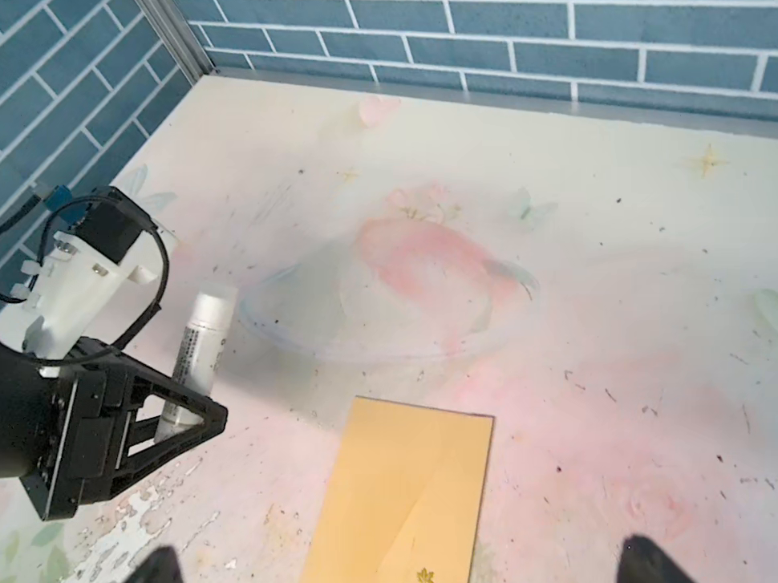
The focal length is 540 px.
the white glue stick at [212, 318] left or right of hand:
left
tool tip to the white glue stick at [212, 318] along axis:
22 cm
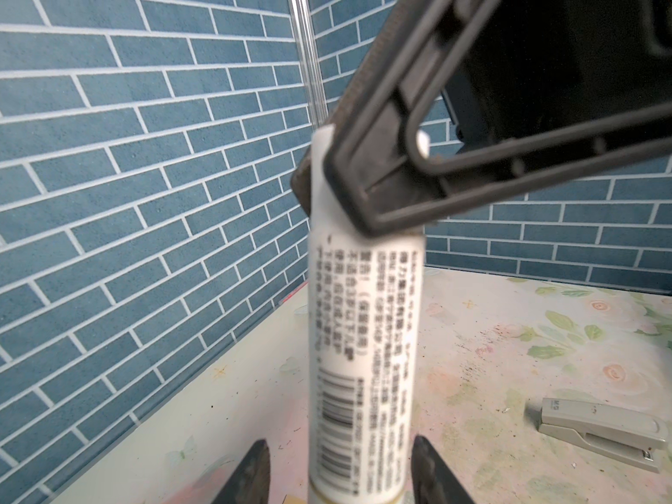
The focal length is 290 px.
the grey stapler at [617, 433] left or right of hand:
right
tool tip to the grey stapler at [617, 433] along axis:
14 cm
